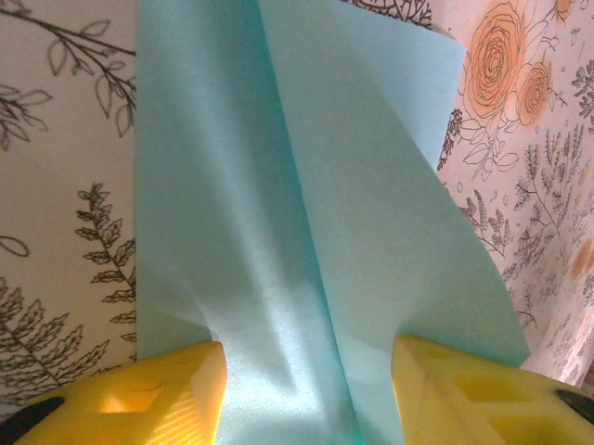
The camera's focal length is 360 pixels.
Prompt: What distance is the surface at <283, 230> from the camera at?
Response: 9.1 centimetres

Prompt: Next: the paper @ <306, 185> or the surface at <548, 300>, which is closer to the camera?
Response: the paper @ <306, 185>

Prompt: Compare the depth of the surface at <322, 297> and the surface at <200, 424>; which is closer to the camera?
Response: the surface at <200, 424>

Prompt: Depth to the surface at <371, 38>, please.
Response: 9.0 centimetres

Prompt: How far away does the surface at <406, 407> sit from the point where this was shot?
Response: 8.2 centimetres

Prompt: Need depth of the surface at <184, 355> from the camera.
Response: 8.1 centimetres

